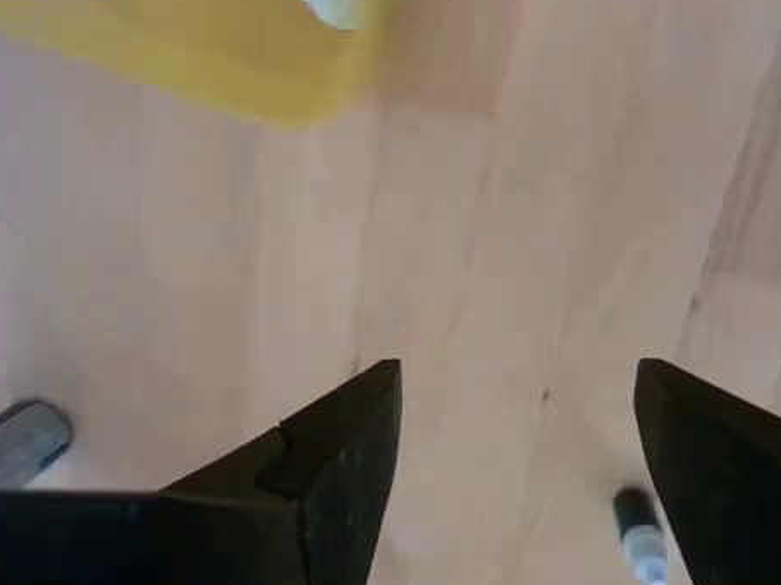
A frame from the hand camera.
In the wrist camera view, aligning the jaws with the tray at (241, 52) takes a move of 9.5 cm left and 6.9 cm up.
The left/right displacement of the grey bottle at (0, 443) relative to the tool tip is 21.6 cm left.
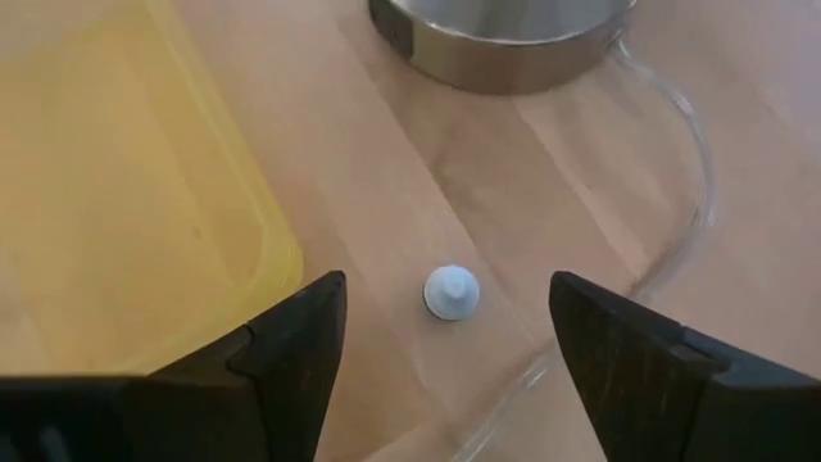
In the wrist camera view, aligning the jaws with the yellow tray at (116, 193) takes a move of 13.6 cm left and 1.0 cm up.
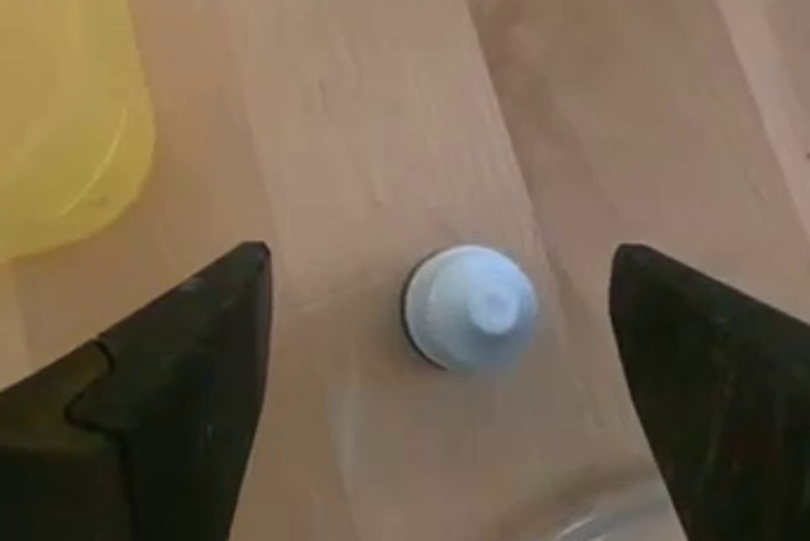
In the wrist camera view, aligning the jaws with the whitish-grey cap at (473, 310) takes a move of 0.7 cm right and 0.8 cm down.
